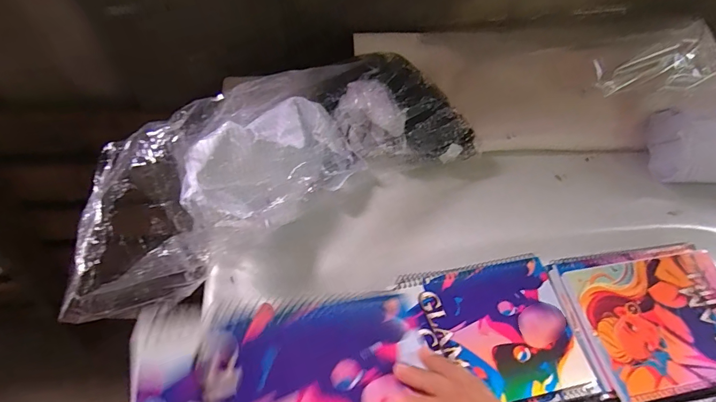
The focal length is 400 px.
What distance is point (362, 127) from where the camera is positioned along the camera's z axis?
55.9 cm

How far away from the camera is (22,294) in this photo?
3.500 ft

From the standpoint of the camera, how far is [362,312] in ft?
1.036

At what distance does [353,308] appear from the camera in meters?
0.316

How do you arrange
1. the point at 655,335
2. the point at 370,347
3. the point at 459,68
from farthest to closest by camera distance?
the point at 459,68 → the point at 655,335 → the point at 370,347

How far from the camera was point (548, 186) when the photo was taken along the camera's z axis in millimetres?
590

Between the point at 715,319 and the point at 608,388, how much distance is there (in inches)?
6.54

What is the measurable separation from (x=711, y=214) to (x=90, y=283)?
76.1 cm

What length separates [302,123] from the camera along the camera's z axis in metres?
0.518

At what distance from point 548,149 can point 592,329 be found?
275 millimetres

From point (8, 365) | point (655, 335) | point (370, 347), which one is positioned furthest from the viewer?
point (8, 365)

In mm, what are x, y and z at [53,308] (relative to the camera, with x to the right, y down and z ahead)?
(-838, 295, 1099)

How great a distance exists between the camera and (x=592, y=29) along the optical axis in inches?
24.72

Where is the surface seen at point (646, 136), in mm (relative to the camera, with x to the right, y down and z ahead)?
(441, -100, 611)

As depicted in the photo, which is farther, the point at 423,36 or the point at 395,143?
the point at 423,36

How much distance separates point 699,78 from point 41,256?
4.614ft

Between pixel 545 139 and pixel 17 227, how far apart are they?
1.144 metres

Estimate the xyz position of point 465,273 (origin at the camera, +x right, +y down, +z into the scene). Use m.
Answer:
(0.131, 0.089, 0.486)

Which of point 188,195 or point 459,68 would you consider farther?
point 459,68

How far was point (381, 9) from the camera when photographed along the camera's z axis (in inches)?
26.99

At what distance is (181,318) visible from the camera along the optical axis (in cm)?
26.0

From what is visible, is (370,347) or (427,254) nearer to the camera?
(370,347)

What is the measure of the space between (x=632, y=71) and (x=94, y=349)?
4.882 feet
